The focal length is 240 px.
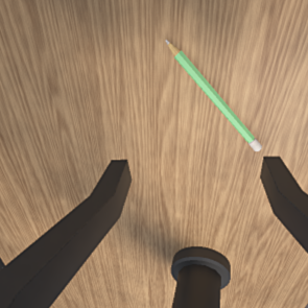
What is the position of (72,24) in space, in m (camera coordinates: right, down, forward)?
(-0.068, -0.111, 0.221)

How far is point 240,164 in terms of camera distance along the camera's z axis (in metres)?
0.247

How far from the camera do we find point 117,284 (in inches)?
18.01

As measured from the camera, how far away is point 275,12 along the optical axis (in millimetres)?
167

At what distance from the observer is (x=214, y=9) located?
7.08 inches

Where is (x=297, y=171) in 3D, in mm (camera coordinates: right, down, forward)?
(153, 19, 232)

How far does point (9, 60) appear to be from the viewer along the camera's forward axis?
0.259 m

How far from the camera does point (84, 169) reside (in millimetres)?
315

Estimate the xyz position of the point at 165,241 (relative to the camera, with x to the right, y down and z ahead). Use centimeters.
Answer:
(1.9, 12.9, 35.4)

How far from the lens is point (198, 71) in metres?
0.204

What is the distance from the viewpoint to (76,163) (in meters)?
0.312

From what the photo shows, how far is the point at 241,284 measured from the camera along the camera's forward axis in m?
0.366
